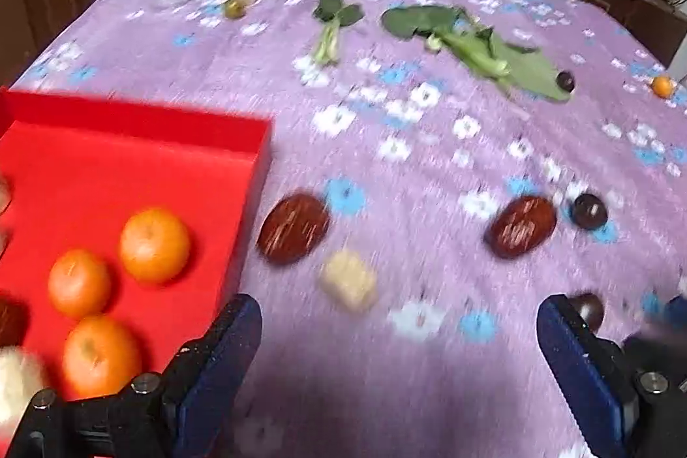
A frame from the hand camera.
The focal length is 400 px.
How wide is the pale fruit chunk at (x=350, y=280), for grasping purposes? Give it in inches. ~1.2 inches
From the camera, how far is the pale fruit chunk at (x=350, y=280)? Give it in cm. ~17.2 centimeters
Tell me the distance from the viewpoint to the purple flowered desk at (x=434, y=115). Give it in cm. ~31.2 centimeters
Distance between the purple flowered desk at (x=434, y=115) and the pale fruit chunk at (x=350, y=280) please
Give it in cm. ~17.7 centimeters
